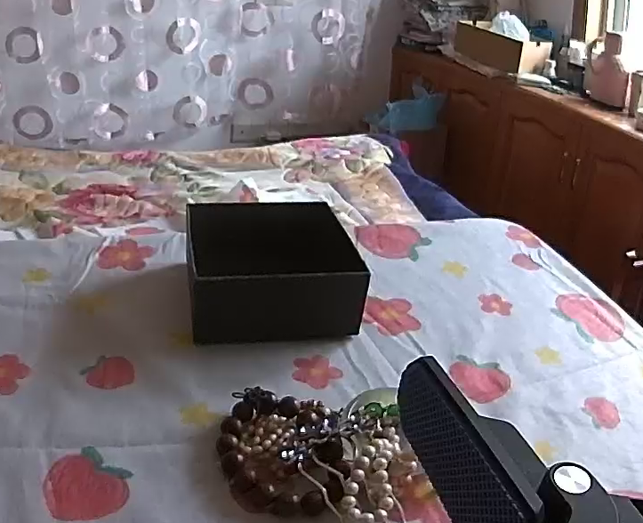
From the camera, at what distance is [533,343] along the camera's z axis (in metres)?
0.44

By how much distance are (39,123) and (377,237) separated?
185.3 centimetres

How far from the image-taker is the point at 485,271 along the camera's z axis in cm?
53.5

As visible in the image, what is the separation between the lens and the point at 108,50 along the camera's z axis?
6.216 feet

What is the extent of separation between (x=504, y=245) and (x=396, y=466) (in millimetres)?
366

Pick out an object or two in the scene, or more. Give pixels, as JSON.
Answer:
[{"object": "wooden bead bracelet", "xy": [252, 462]}]

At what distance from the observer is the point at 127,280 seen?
44.9 cm

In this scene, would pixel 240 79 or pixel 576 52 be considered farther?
pixel 240 79

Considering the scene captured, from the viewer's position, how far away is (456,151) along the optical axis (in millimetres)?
2076

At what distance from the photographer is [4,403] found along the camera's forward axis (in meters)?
0.30

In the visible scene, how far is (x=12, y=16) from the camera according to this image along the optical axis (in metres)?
1.67

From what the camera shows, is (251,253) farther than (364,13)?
No

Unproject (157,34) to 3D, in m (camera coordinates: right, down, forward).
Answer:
(-0.615, -0.894, 1.946)

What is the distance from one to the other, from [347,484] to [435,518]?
59 millimetres

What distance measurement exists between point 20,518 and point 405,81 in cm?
233.9

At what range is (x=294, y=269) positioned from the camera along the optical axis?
0.48 metres

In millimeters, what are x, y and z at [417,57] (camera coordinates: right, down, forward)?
(441, -843, 2201)

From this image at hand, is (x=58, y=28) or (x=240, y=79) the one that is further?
(x=240, y=79)
